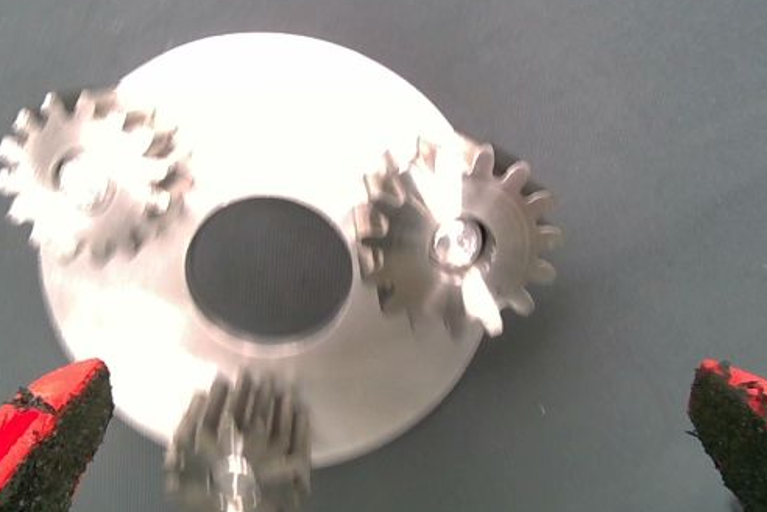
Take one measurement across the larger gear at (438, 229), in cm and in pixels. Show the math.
True span ~ 4.5 cm
Edge pixels: (362, 210), (540, 256)
Span in pixels = sqrt((540 - 362)**2 + (256 - 210)**2) = 184 px
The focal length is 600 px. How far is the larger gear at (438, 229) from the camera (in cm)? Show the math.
Distance from the camera = focal length * true span / span in pixels = 600 * 4.5 / 184 = 14.7 cm
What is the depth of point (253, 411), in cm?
18.3
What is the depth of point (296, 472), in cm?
17.4
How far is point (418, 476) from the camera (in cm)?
21.1
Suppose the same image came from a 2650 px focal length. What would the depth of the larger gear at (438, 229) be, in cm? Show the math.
Distance from the camera = focal length * true span / span in pixels = 2650 * 4.5 / 184 = 64.8 cm
